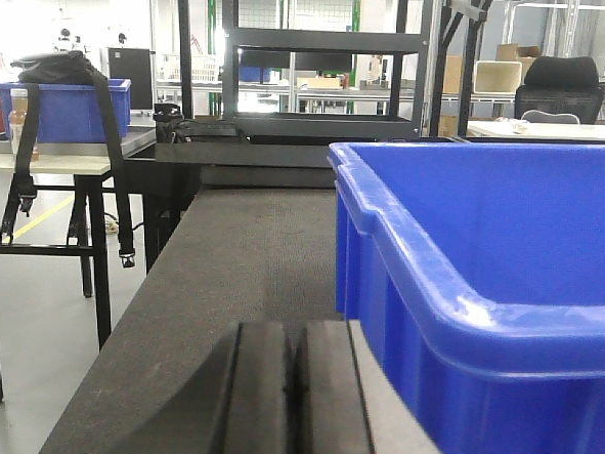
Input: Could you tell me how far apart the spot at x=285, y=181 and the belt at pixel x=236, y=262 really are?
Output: 0.388 meters
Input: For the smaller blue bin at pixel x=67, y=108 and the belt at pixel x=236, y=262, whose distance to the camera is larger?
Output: the smaller blue bin
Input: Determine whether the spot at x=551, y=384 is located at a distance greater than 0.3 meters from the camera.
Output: no
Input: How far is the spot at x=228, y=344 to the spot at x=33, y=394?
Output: 1.852 meters
